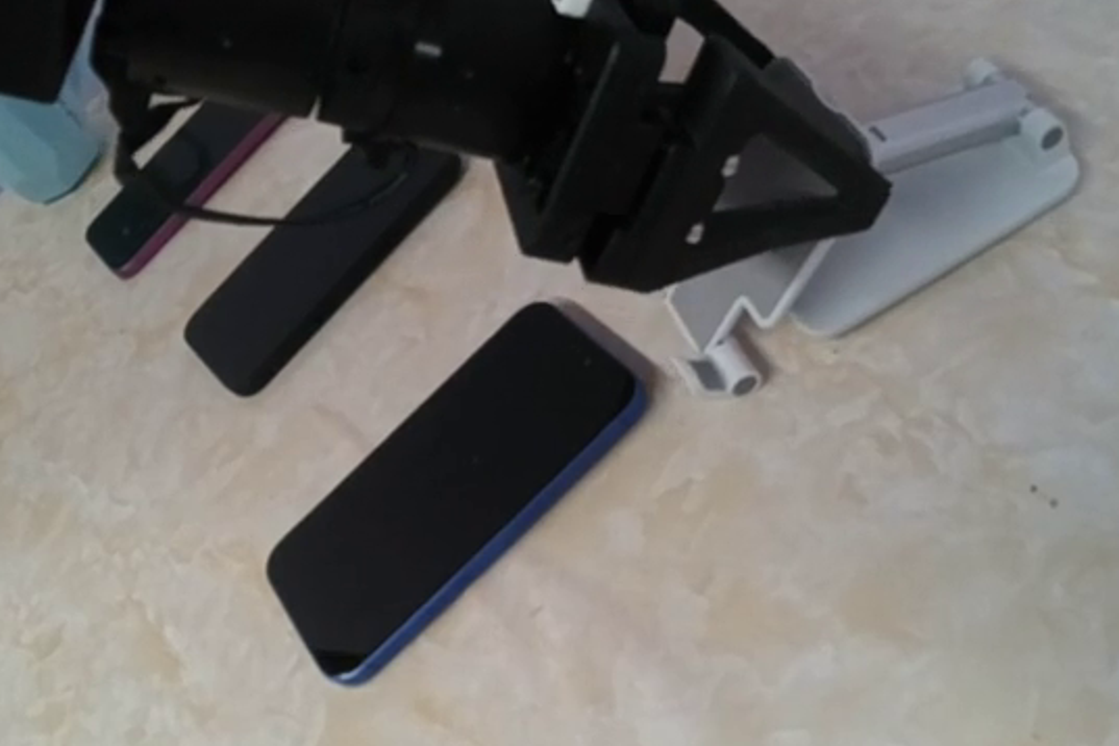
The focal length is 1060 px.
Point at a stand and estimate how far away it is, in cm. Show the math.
Location: (951, 186)
Endpoints: (684, 333), (1051, 111)
Size in the image = √((1051 - 684)² + (333 - 111)²) = 429 px
True size ≈ 14.3 cm
Distance from the camera = focal length · true size / size in the image = 1060 · 14.3 / 429 = 35.3 cm
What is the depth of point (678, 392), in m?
0.357
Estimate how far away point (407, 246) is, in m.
0.464
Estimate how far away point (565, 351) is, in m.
0.377
